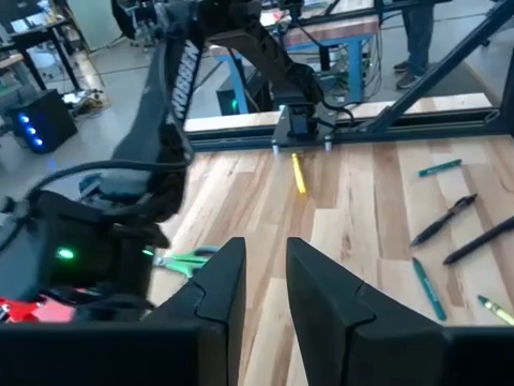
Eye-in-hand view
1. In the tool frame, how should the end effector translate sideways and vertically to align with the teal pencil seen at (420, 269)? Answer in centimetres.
21.2 centimetres right, then 17.2 centimetres down
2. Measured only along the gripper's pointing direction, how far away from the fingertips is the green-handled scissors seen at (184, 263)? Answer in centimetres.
35.5 centimetres
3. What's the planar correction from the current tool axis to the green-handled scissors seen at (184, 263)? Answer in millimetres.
90 millimetres left, then 214 millimetres down
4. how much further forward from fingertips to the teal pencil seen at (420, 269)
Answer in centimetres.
27.0 centimetres
